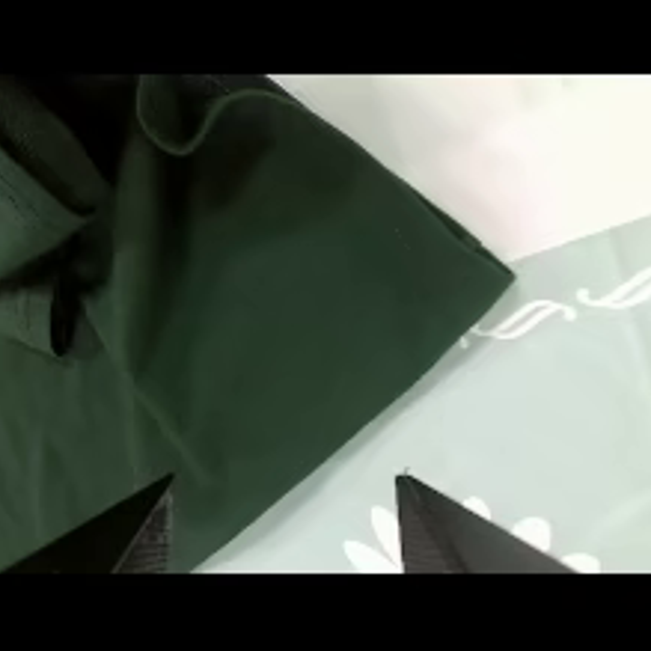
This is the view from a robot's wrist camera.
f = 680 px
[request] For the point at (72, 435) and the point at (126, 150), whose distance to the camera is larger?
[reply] the point at (72, 435)
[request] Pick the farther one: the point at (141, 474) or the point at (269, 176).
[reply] the point at (141, 474)
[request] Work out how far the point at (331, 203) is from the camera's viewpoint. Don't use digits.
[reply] twenty-four centimetres
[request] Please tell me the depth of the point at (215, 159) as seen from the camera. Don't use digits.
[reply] twenty-six centimetres
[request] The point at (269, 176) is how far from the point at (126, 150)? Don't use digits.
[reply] seven centimetres
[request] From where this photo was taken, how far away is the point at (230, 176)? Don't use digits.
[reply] twenty-six centimetres
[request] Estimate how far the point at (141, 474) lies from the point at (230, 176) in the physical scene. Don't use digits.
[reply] sixteen centimetres
